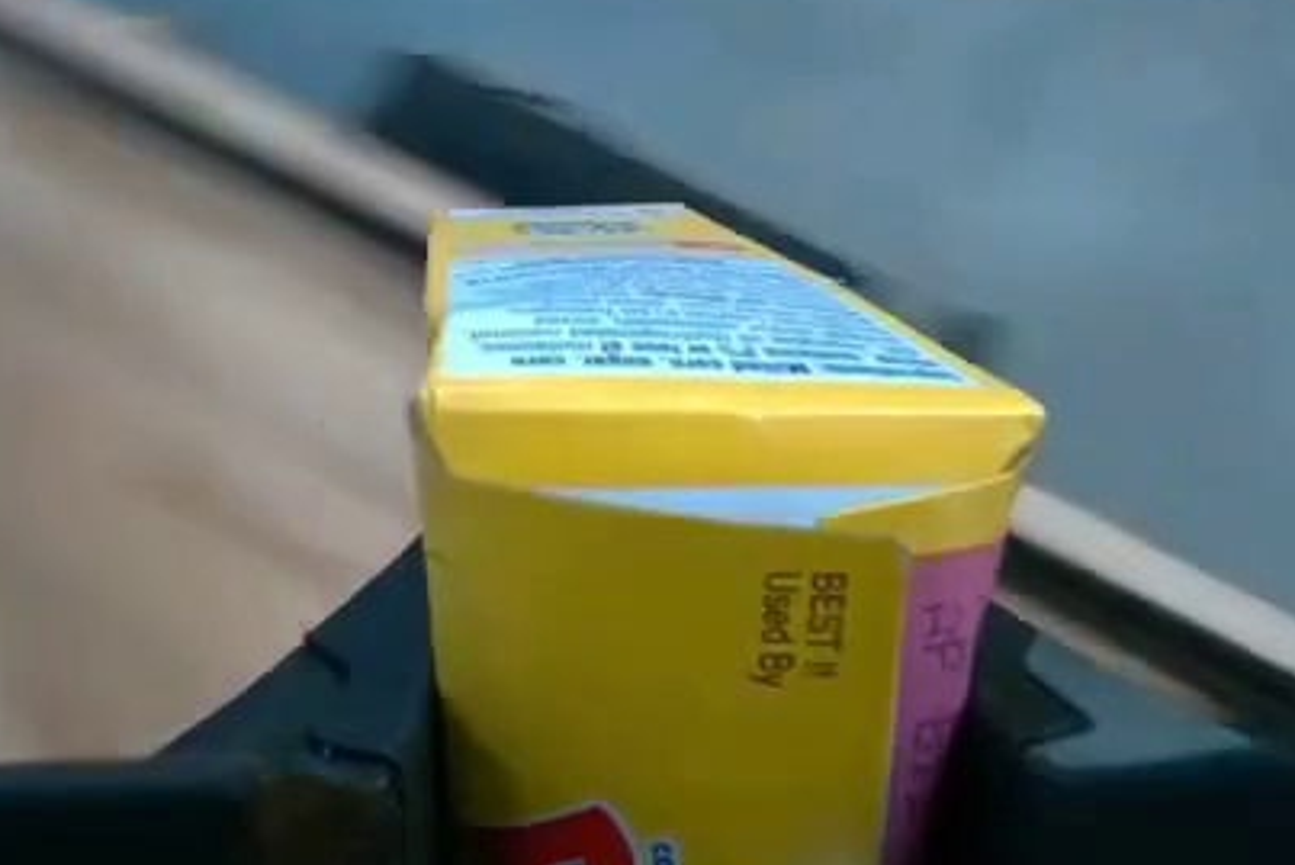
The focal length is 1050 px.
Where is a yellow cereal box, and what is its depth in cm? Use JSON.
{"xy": [698, 586], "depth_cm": 6.5}
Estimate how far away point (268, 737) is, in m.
0.062
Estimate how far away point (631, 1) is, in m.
0.784
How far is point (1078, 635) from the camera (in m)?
0.409
